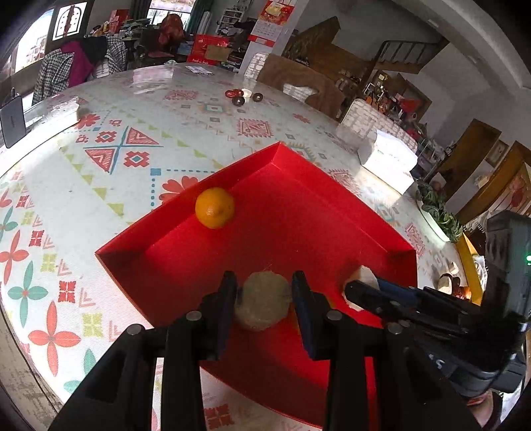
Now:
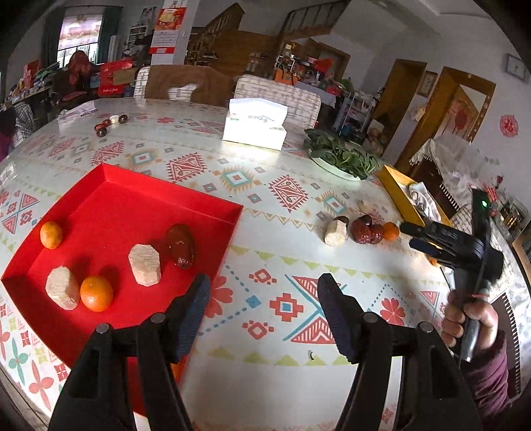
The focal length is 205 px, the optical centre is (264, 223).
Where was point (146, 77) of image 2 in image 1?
[262, 62]
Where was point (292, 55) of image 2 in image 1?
[382, 86]
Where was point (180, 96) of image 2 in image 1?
[293, 95]
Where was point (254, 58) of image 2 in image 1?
[344, 77]
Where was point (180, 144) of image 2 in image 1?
[329, 153]
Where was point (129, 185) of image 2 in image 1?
[309, 182]
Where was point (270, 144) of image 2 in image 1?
[397, 186]
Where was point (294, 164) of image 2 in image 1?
[412, 212]
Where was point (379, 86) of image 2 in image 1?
[452, 141]
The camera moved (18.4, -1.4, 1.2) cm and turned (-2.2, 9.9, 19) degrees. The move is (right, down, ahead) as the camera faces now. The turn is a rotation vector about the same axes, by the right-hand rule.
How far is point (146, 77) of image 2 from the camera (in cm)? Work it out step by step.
Match in image 1: (262, 62)
Lens distortion: too large to triangulate
Estimated depth ≈ 65.4 cm
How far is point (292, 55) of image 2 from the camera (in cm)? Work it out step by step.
Match in image 1: (382, 86)
Lens distortion: too large to triangulate
Estimated depth ≈ 217.8 cm
